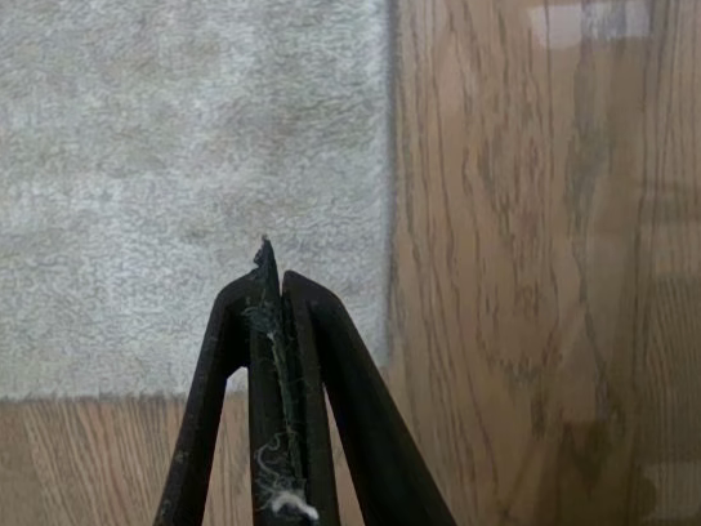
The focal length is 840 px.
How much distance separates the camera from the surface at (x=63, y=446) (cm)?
49.6
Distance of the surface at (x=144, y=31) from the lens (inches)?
16.4
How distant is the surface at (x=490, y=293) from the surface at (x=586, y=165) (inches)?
3.3
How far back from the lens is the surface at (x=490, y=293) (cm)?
50.0
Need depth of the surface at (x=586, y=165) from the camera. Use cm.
48.3
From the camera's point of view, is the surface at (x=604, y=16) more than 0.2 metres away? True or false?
True
